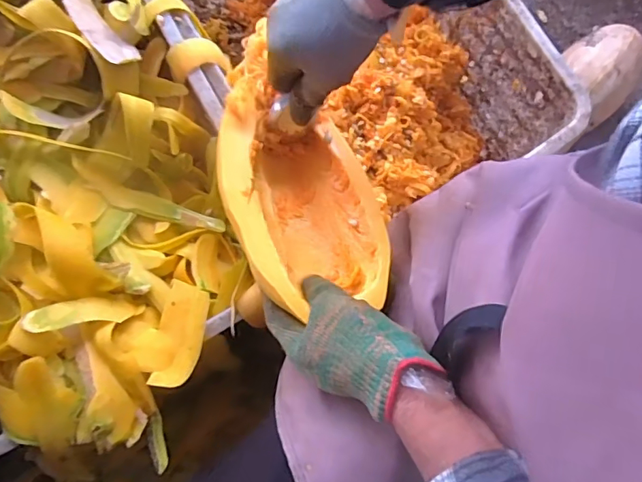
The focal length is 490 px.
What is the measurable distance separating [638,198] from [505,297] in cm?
12.6

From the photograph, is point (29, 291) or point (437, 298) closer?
point (437, 298)

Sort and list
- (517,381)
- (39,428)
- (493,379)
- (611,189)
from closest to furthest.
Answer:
(611,189), (517,381), (493,379), (39,428)

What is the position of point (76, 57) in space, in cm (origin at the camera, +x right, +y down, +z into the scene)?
(-25.5, -19.2, 53.1)

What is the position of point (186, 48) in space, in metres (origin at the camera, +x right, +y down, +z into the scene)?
(-0.135, -0.194, 0.504)

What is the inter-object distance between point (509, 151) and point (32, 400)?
0.621m

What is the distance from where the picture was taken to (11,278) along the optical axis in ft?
1.576

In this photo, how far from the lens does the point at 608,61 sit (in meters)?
0.688

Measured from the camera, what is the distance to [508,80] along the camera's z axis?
598mm

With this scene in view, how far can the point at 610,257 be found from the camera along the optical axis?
162 millimetres

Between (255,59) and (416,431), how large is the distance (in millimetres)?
329

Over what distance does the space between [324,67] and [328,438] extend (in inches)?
10.39

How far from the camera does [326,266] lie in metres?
0.416

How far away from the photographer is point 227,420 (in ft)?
2.069

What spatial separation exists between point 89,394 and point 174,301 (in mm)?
105

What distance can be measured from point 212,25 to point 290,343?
64.2 centimetres

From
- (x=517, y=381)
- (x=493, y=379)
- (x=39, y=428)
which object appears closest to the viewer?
(x=517, y=381)

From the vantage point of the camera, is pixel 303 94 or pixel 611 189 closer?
pixel 611 189

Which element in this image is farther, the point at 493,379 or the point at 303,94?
the point at 303,94

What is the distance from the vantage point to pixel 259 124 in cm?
42.6

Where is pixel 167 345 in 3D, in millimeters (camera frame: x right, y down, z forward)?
(-137, 94, 451)

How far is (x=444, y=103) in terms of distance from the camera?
28.26 inches

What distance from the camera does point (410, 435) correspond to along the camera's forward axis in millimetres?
296
